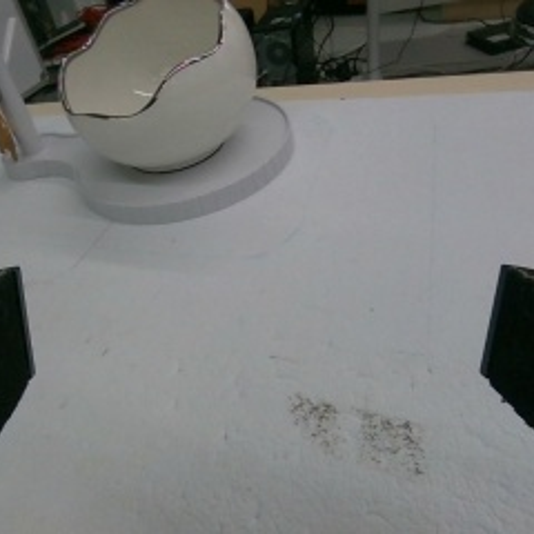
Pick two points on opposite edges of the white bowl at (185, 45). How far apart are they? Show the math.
Real span ≈ 13.3 cm
Edges: (61, 85), (254, 85)
Apparent span = 254 - 61 = 193 px
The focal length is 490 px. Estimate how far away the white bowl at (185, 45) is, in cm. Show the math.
Distance = focal length · real span / apparent span = 490 · 13.3 / 193 = 33.8 cm
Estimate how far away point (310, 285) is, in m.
0.25
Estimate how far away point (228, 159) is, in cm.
33.6
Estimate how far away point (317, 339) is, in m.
0.22
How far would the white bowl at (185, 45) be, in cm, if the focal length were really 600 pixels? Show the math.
Distance = focal length · real span / apparent span = 600 · 13.3 / 193 = 41.3 cm
